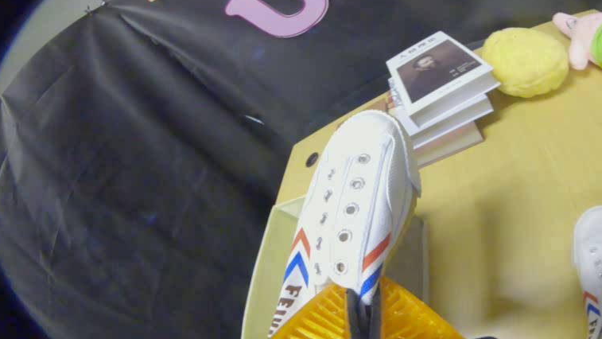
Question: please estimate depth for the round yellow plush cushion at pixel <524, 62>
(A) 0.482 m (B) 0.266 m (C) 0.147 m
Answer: B

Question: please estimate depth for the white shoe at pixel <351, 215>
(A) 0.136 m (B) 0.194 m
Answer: A

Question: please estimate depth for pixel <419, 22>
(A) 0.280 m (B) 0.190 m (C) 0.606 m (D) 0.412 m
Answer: C

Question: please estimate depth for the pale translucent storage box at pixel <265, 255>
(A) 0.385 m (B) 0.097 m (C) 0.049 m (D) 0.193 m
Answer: A

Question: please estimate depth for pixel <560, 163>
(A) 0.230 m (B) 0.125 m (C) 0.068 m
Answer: A

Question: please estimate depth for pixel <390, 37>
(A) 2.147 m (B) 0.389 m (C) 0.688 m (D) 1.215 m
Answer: C

